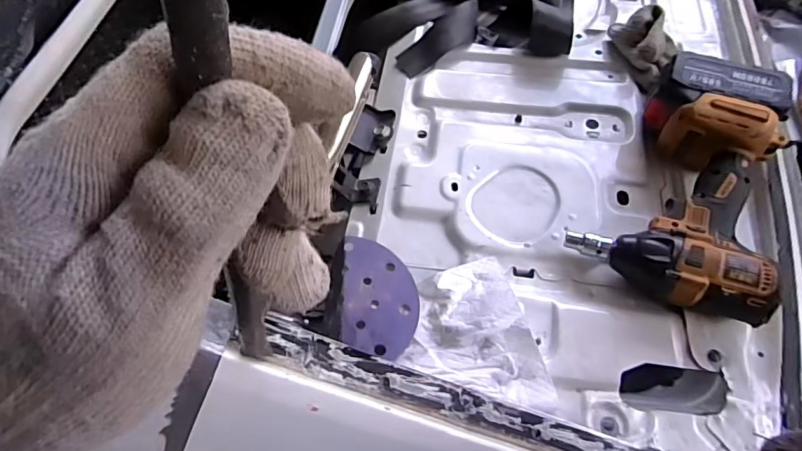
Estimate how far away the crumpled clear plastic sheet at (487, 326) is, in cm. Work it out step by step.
Edge pixels: (397, 360), (557, 410)
Real size parallel to the image plane ≈ 14.4 cm
Size in the image = √((557 − 397)² + (410 − 360)²) = 168 px
Focal length ≈ 480 px
Depth = focal length × real size / size in the image = 480 × 14.4 / 168 = 41.1 cm
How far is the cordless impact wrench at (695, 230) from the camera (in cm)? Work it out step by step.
Edge pixels: (725, 60), (663, 304)
Real size parallel to the image plane ≈ 23.5 cm
Size in the image = √((725 − 663)² + (304 − 60)²) = 252 px
Depth = focal length × real size / size in the image = 480 × 23.5 / 252 = 44.8 cm
